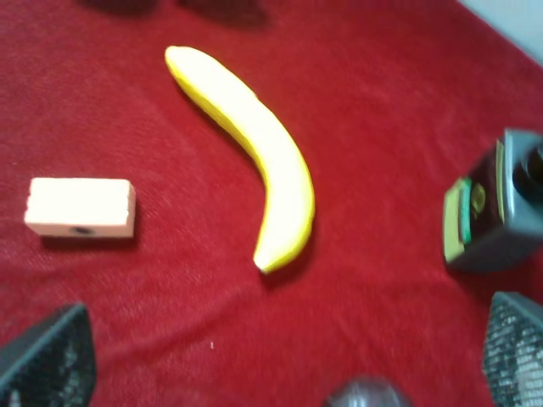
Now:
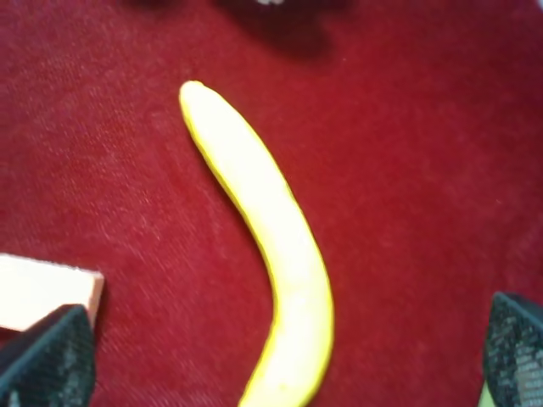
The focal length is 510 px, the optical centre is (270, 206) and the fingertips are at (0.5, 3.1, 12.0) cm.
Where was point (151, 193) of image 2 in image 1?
[159, 134]
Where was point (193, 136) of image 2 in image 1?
[182, 83]
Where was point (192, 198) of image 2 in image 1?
[190, 132]
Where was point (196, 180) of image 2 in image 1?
[191, 120]
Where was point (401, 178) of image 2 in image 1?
[341, 91]
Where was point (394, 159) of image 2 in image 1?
[333, 80]
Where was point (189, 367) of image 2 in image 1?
[212, 247]
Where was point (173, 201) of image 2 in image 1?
[176, 136]
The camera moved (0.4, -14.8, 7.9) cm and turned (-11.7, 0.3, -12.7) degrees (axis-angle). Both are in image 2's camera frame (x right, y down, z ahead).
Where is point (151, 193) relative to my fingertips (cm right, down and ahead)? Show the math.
In image 1: (159, 134)
Lens distortion: small
Corrected for the turn = (159, 134) rotated by (11.7, -0.3, 12.7) degrees = (181, -1)
Parallax in y = -1 − 193 = -194 px
Pixels from centre = -1 − 206 = -207 px
Depth = (focal length × move down − pixels from centre × move ahead) / parallax = (510 × (-14.8) − (-207) × 7.9) / (-194) = (-7548 − (-1635.3)) / (-194) = -5912.7 / (-194) = 30.5 cm
Right of the camera = (x − centre x) × depth / focal length = (151 − 270) × 30.5 / 510 = -7.1 cm
Down from the camera = (y − centre y) × depth / focal length = (193 − 206) × 30.5 / 510 = -0.8 cm
From the fingertips = (right, down, depth) − fingertips = (-7.1, -0.8, 30.5) − (0.5, 3.1, 12.0) = (-7.6, -3.9, 18.5) cm
Is that point where the fingertips would close? no
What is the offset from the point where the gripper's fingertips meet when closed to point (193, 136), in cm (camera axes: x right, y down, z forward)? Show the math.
In image 1: (182, 83)
Lens distortion: small
Corrected for the turn = (182, 83) rotated by (11.7, -0.3, 12.7) degrees = (216, -53)
Parallax in y = -53 − 136 = -189 px
Pixels from centre = -53 − 206 = -259 px
Depth = (focal length × move down − pixels from centre × move ahead) / parallax = (510 × (-14.8) − (-259) × 7.9) / (-189) = (-7548 − (-2046.1)) / (-189) = -5501.9 / (-189) = 29.1 cm
Right of the camera = (x − centre x) × depth / focal length = (193 − 270) × 29.1 / 510 = -4.4 cm
Down from the camera = (y − centre y) × depth / focal length = (136 − 206) × 29.1 / 510 = -4.0 cm
From the fingertips = (right, down, depth) − fingertips = (-4.4, -4.0, 29.1) − (0.5, 3.1, 12.0) = (-4.9, -7.1, 17.1) cm
Is that point where the fingertips would close? no
